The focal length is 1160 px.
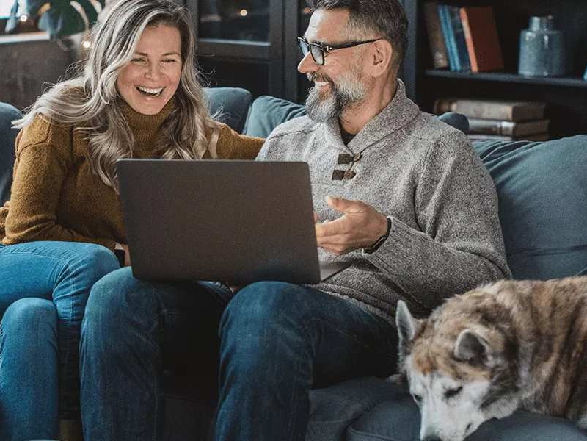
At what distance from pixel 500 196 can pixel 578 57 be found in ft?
5.56

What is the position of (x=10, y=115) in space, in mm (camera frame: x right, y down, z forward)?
(-725, -271, 2923)

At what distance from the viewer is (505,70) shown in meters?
4.11

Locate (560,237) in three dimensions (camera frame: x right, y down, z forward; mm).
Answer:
(537, 33, 2384)

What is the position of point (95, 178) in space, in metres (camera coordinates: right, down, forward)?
(-0.44, -0.09, 2.57)

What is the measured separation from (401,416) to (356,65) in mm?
747

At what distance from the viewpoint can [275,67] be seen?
4.38 m

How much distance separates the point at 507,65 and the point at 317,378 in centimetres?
234

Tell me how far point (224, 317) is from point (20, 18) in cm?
273

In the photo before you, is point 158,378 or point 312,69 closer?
point 158,378

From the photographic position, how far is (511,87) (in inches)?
168

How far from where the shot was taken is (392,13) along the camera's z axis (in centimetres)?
241

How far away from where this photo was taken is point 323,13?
94.3 inches

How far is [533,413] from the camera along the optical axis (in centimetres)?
200

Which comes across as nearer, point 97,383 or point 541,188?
point 97,383

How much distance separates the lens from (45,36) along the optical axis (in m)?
4.43

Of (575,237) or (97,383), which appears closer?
(97,383)

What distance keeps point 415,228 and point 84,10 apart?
2485 mm

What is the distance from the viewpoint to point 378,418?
2029 millimetres

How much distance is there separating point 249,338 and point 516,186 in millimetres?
811

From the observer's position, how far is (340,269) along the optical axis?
7.36 feet
